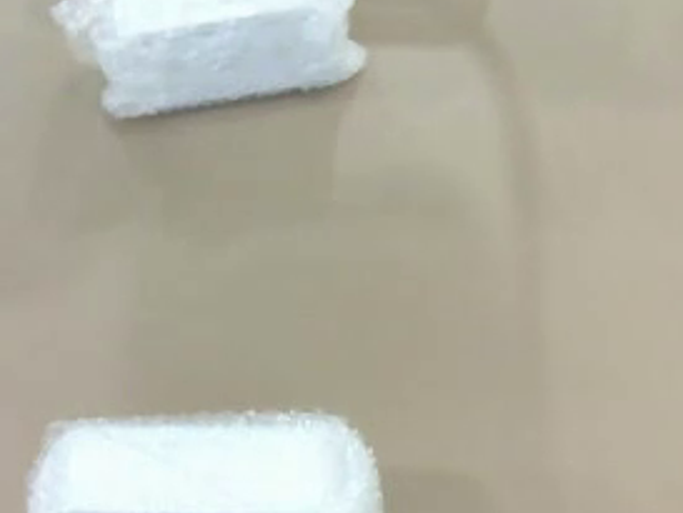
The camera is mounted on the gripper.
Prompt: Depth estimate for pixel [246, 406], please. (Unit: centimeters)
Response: It's about 48.1cm away.

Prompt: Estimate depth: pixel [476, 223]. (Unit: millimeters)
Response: Looks like 545mm.

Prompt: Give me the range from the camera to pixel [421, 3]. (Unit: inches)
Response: It's 25.3in away.

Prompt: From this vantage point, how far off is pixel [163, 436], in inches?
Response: 15.3in, roughly.

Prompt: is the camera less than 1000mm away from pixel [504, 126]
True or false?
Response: True

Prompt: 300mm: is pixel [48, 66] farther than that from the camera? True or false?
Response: True

